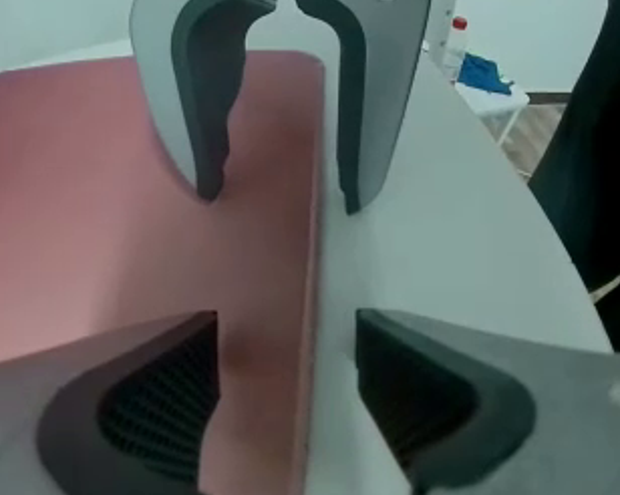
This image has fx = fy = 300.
I want to know how far the spot at [107, 314] is from the camera. [m] -> around 0.124 m
What's the camera depth reading for the spot at [534, 244]? [m] -> around 0.145 m
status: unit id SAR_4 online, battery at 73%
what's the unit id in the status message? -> SAR_4
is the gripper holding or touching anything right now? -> it doesn't seem to be holding anything, its jaws are open over the edge of a flat pinkish-red surface.
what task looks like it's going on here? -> hard to say, maybe lining up to grip the edge of a flat reddish item
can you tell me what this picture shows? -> a close-up of open grey and black gripper jaws over the edge of a flat pinkish-red item on a white surface, with a red-capped bottle and some blue cloth in the background.
How far apart, point to point, are the spot at [351, 379] and the spot seen at [453, 226]? [m] -> around 0.087 m
